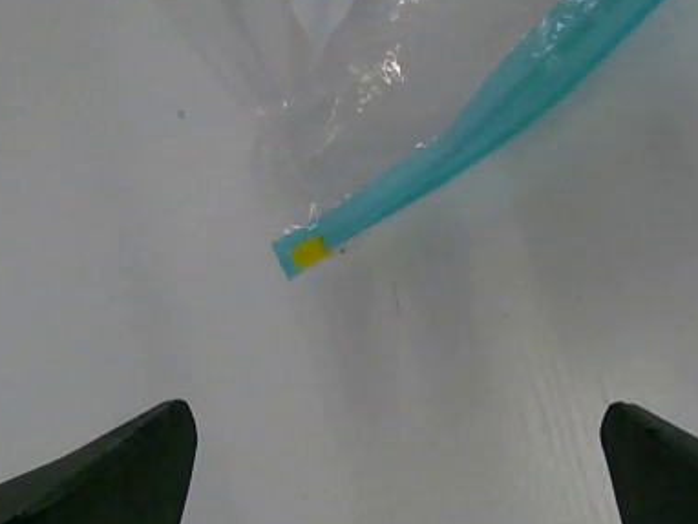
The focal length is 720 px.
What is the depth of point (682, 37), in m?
0.238
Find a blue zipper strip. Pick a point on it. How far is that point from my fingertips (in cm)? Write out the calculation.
Where the fingertips would meet: at (404, 424), depth ≈ 14.9 cm
Blue zipper strip: at (600, 13), depth ≈ 24.7 cm
Forward = object depth − fingertip depth = 24.7 − 14.9 = 9.8 cm
Right of the fingertips ≈ 6.7 cm
Down from the fingertips ≈ -13.0 cm
Straight-line distance = √(forward² + right² + down²) = √(9.8² + 6.7² + (-13.0)²) = 17.6 cm
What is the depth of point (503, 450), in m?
0.284
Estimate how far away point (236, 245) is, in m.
0.328
